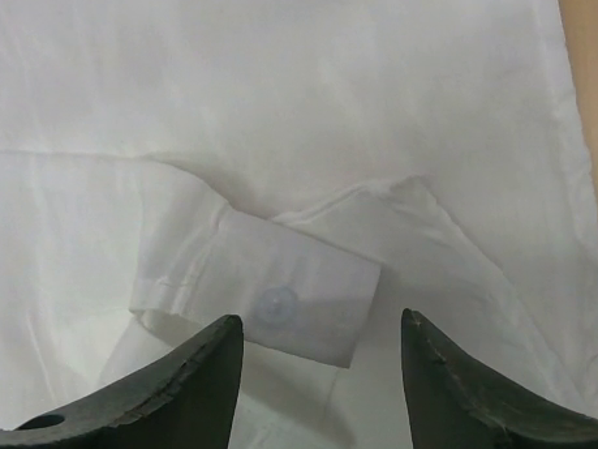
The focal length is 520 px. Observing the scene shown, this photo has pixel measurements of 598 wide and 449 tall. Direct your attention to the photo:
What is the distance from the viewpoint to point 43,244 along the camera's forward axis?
212 mm

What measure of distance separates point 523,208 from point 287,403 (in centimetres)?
10.5

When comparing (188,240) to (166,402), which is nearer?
(166,402)

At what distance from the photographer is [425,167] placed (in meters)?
0.16

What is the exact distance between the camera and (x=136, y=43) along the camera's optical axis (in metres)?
0.19

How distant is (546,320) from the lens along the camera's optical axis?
15.7 cm

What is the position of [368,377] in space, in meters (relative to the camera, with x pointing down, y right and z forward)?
(0.054, 0.024, 0.178)

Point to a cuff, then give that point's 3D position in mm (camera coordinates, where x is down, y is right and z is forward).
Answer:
(297, 296), at (24, 0, 167)

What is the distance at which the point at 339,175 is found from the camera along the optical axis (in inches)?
6.83

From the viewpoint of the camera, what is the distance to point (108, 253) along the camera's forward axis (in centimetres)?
20.3

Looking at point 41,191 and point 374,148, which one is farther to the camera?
point 41,191

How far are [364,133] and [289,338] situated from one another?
0.07m

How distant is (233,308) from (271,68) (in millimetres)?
81

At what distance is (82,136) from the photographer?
0.662ft

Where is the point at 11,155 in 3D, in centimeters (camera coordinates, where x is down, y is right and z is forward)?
(-2.7, -11.3, 21.2)

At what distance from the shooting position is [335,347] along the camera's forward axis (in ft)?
0.54

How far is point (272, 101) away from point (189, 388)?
110 millimetres

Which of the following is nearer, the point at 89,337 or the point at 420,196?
the point at 420,196
